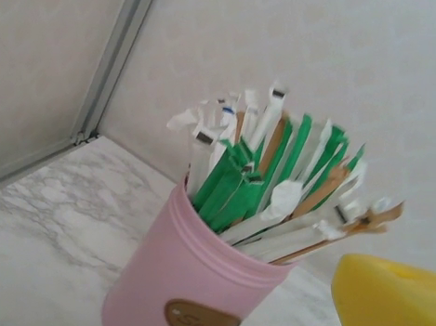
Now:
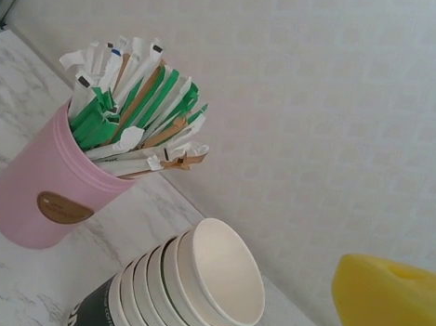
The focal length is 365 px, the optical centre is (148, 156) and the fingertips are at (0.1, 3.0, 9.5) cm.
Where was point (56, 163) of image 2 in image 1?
[182, 258]
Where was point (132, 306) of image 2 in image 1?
out of view
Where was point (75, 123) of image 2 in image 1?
[200, 197]
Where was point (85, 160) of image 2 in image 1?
[222, 245]
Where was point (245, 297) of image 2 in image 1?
out of view
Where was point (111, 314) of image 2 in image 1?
out of view
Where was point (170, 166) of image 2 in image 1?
[352, 231]
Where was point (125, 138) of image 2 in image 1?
[278, 200]
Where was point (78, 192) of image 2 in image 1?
[218, 294]
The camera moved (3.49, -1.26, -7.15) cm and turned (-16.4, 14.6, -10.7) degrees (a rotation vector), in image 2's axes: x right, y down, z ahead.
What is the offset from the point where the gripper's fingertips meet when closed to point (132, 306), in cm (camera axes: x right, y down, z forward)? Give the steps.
Same point in image 1: out of view, so can't triangulate
Depth ≈ 30.1 cm
Right of the camera = (x − centre x) × depth ÷ focal length = (132 − 148) × 30.1 ÷ 365 = -1.3 cm
Down from the camera = (y − centre y) × depth ÷ focal length = (306 − 156) × 30.1 ÷ 365 = 12.4 cm
From the fingertips = (right, down, depth) − fingertips = (-1.3, 12.4, 30.1) − (0.1, 3.0, 9.5) = (-1.4, 9.4, 20.6) cm
If I closed now, would that point be between the fingertips? no
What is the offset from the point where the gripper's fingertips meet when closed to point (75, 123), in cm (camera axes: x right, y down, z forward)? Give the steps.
Same point in image 1: (200, 197)
Lens distortion: small
Without the rotation = (200, 197) rotated by (16.4, -14.6, 10.7) degrees = (108, 92)
Disparity in x = 108 − 75 = 33 px
Pixels from centre = 108 − 148 = -40 px
Depth = (focal length × move right − pixels from centre × move ahead) ÷ disparity = (365 × 3.49 − (-40) × (-7.15)) ÷ 33 = (1273.85 − 286) ÷ 33 = 987.85 ÷ 33 = 29.9 cm
Right of the camera = (x − centre x) × depth ÷ focal length = (75 − 148) × 29.9 ÷ 365 = -6.0 cm
Down from the camera = (y − centre y) × depth ÷ focal length = (123 − 156) × 29.9 ÷ 365 = -2.7 cm
From the fingertips = (right, down, depth) − fingertips = (-6.0, -2.7, 29.9) − (0.1, 3.0, 9.5) = (-6.1, -5.7, 20.4) cm
If I closed now, would that point be between the fingertips? no
